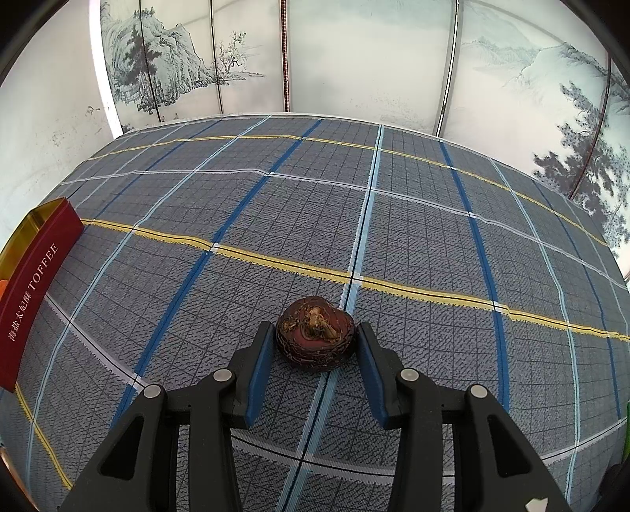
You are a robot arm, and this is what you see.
**Not the length, the width: how wide is the wrinkly brown fruit at [314, 333]? I need it in mm.**
38 millimeters.

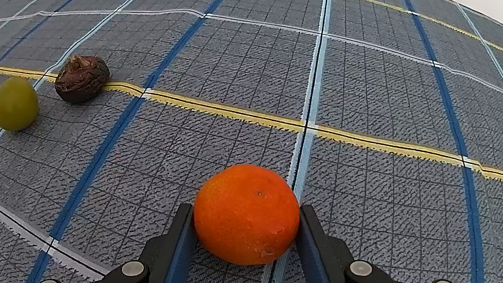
**Not the length, the width: how wide is the orange at [245, 209]? I need it in mm.**
39 millimeters.

